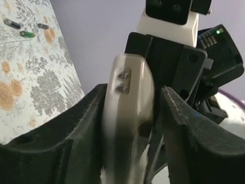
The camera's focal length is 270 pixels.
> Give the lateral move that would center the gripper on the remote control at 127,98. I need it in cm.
Left: 0.3 cm.
